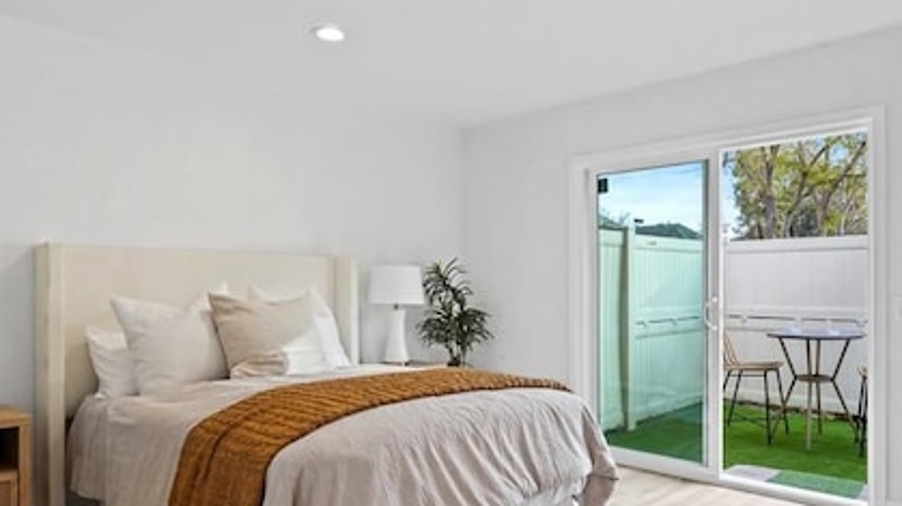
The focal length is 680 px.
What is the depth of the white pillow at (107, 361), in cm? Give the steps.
Endpoints: (102, 327), (117, 397)
Actual size ~ 32.7 cm
Size in the image = sqrt((117 - 102)**2 + (397 - 327)**2) = 72 px
Depth = focal length * actual size / size in the image = 680 * 32.7 / 72 = 308.8 cm
